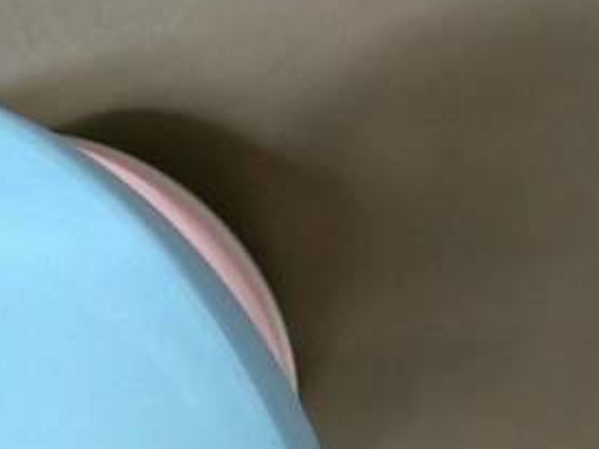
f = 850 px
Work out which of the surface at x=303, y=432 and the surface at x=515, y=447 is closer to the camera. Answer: the surface at x=303, y=432
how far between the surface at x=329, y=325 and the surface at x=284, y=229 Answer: 0.042 m
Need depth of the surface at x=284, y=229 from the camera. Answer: 0.328 m
